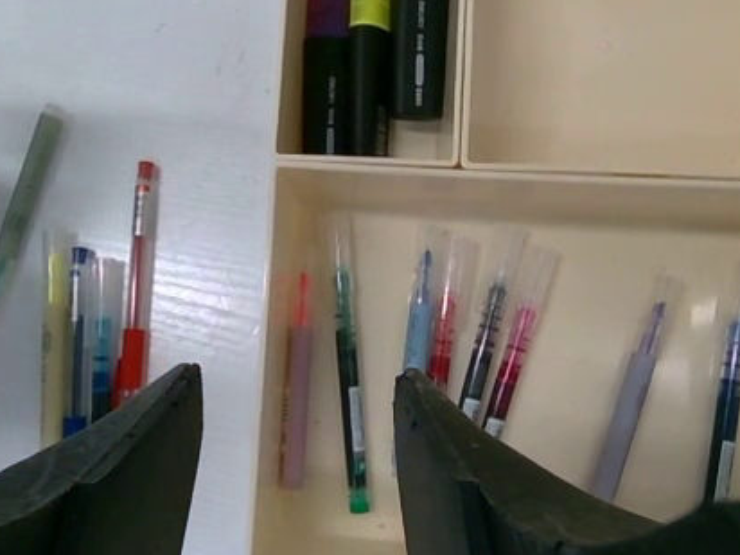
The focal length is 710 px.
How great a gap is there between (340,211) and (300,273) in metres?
0.036

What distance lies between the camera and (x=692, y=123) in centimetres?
34.8

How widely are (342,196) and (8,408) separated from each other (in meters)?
0.197

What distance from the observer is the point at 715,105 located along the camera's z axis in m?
0.349

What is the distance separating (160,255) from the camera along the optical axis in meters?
0.346

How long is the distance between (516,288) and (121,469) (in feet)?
0.877

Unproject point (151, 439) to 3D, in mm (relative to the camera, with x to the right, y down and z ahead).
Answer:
(-34, 25, 106)

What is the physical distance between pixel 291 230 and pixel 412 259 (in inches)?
2.51

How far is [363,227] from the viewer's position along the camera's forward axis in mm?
342

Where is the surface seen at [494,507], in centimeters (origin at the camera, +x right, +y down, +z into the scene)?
(1.3, 2.5, 7.7)

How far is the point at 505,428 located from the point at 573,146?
0.456 ft

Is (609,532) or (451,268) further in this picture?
(451,268)

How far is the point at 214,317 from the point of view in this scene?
1.123 feet

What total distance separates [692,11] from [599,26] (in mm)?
45

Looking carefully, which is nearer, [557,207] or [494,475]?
[494,475]

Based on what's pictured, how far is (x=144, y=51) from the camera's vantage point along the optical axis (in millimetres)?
358

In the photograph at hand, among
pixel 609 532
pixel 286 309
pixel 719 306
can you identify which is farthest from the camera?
pixel 719 306

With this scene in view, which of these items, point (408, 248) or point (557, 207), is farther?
point (408, 248)

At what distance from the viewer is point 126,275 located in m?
0.345

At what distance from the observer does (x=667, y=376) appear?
333mm

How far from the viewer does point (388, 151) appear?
343 mm

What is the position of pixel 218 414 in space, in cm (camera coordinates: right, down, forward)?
(-7.4, 6.6, 33.7)

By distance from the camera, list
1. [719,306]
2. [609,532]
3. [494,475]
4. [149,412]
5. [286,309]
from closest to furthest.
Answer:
[609,532] → [494,475] → [149,412] → [286,309] → [719,306]
